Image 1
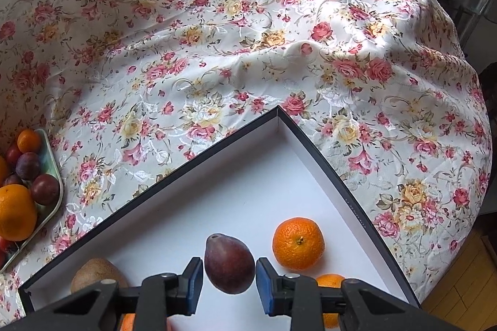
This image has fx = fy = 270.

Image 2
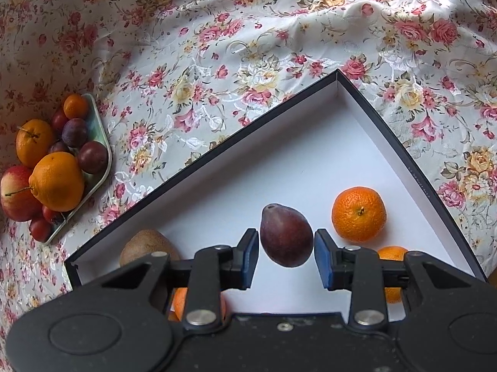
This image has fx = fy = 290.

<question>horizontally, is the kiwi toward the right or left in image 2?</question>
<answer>left</answer>
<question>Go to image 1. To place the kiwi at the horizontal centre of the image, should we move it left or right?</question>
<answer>right</answer>
